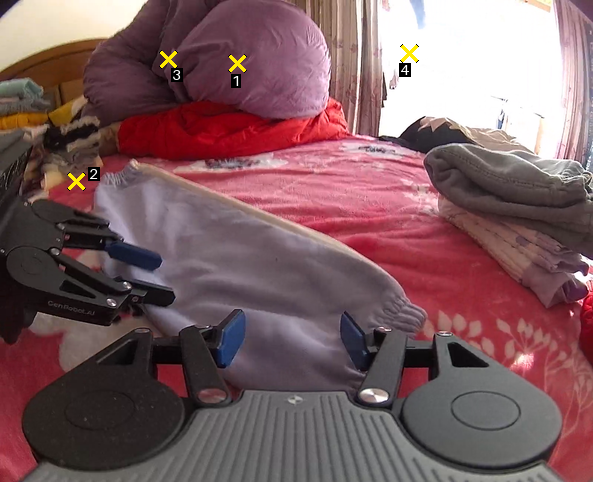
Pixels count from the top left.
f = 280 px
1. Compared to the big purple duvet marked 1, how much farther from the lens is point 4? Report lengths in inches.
71.2 inches more distance.
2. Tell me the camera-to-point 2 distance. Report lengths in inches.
The camera is 19.5 inches from point 2.
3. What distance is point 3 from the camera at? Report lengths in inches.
Roughly 21.1 inches from the viewpoint.
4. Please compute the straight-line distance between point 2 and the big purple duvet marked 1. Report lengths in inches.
Roughly 18.5 inches in a straight line.
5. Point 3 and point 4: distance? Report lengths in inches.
Somewhere around 116.4 inches.
